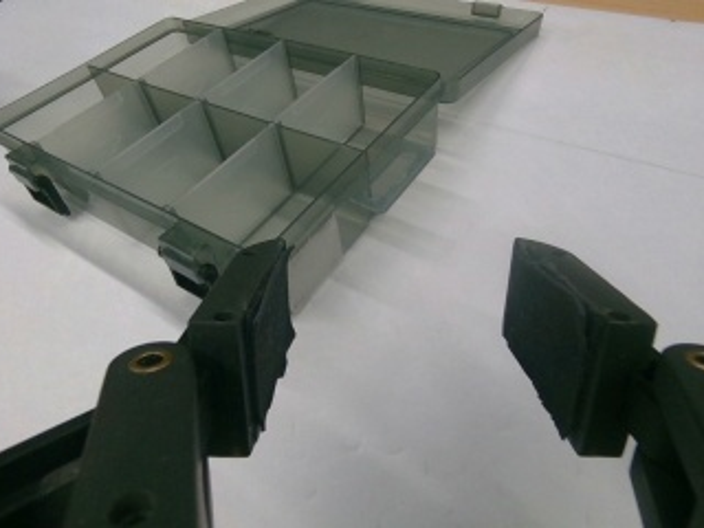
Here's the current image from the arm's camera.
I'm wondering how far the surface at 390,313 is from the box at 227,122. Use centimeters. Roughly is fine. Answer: ~12 centimeters
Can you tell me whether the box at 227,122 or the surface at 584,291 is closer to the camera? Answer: The surface at 584,291 is closer to the camera.
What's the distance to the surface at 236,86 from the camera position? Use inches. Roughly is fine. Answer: Estimated at 10 inches.
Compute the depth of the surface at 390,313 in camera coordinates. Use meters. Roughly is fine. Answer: That's 0.19 meters.
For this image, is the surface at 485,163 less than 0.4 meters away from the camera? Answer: Yes.
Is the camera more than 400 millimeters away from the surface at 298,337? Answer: No.
